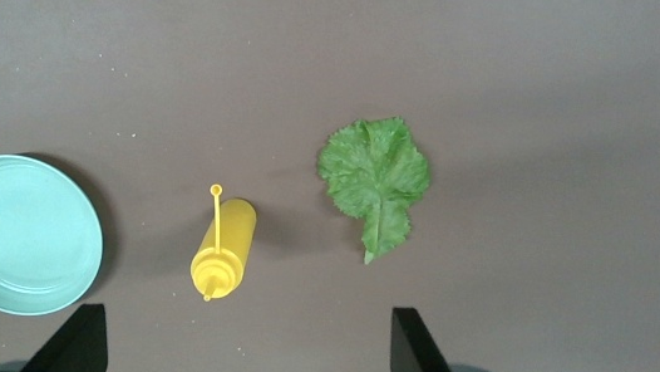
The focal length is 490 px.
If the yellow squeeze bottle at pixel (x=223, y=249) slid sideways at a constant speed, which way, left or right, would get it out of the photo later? right
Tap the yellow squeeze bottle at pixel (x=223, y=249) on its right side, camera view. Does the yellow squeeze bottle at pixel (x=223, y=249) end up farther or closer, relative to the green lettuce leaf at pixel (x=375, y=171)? farther
